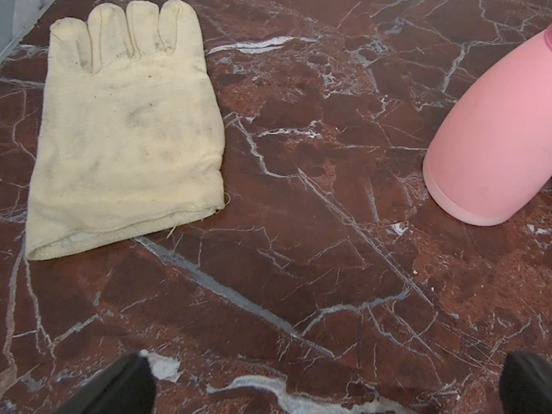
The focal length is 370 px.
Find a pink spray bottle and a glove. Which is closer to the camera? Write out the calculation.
Pink spray bottle: pixel (504, 135), depth ≈ 22.7 cm
Glove: pixel (132, 131), depth ≈ 30.0 cm
Depths: 22.7 < 30.0
Answer: pink spray bottle
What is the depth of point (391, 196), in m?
0.299
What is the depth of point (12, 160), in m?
0.287
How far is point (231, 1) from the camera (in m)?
0.417
